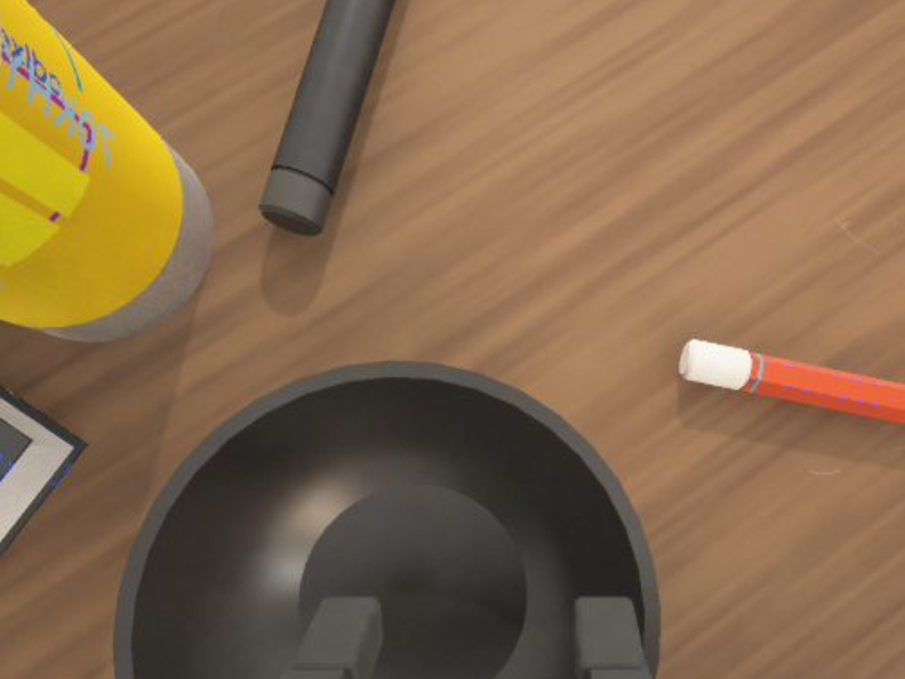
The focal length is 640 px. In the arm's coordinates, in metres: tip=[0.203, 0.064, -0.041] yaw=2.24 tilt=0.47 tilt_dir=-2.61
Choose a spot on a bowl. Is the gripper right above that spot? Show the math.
Bowl: at (448, 572)
Spot straight below the gripper: (481, 588)
Error right in the picture ~ -0.008 m
Error up in the picture ~ 0.003 m
Picture right, in the arm's axes = (cos(yaw), sin(yaw)) = (cos(2.24), sin(2.24)) = (-0.620, 0.784)
Picture up, in the arm's axes = (-sin(yaw), cos(yaw)) = (-0.784, -0.620)
Move = error right * picture right + error up * picture up = -0.008 * (-0.620, 0.784) + 0.003 * (-0.784, -0.620) = (0.003, -0.008) m
Goal = tip + move = (0.203, 0.064) + (0.003, -0.008) = (0.206, 0.056) m
Length of the move = sqrt(0.003**2 + (-0.008)**2) = 0.009 m
Lined up (within 0.02 m)? 0.009 < 0.02, so yes
